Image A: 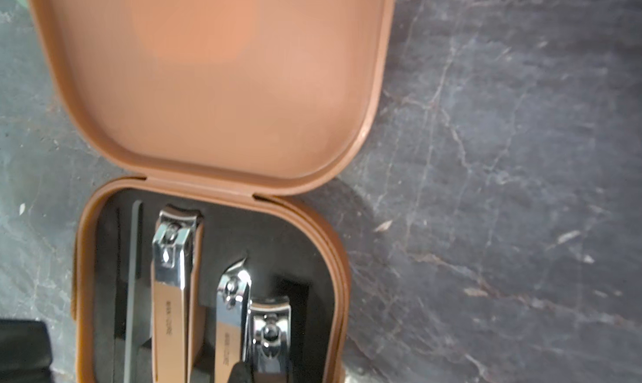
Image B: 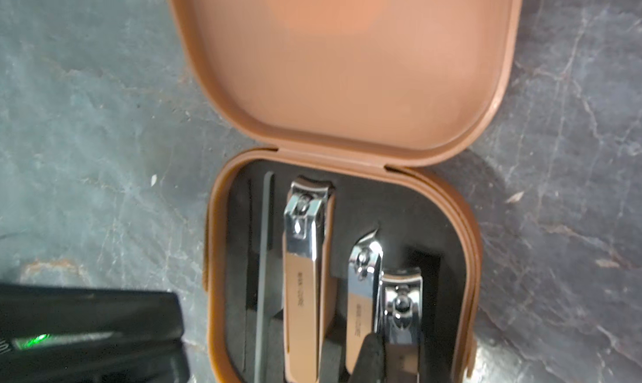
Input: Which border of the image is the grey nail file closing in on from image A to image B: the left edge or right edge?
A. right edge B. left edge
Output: A
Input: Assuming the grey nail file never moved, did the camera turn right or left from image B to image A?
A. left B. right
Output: B
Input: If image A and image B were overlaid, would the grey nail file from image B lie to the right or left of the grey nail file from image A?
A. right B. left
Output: A
